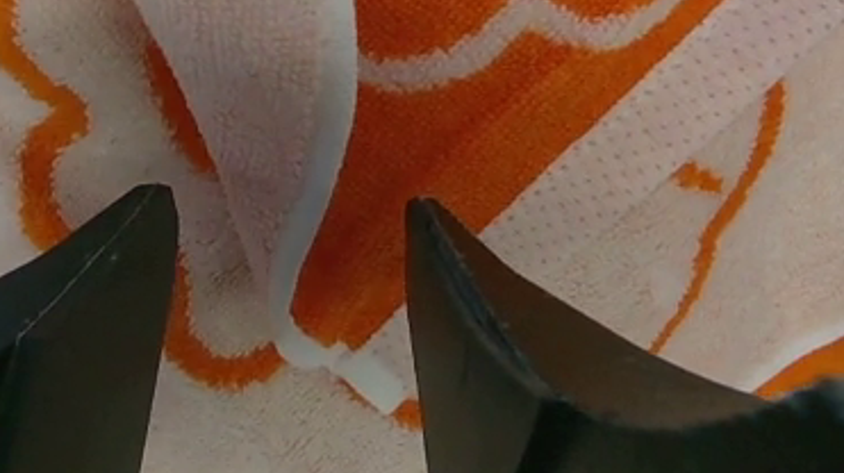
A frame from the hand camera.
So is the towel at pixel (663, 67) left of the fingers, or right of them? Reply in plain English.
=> Right, judging by the image.
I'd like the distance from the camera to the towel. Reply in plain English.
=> Maybe 6.7 inches.
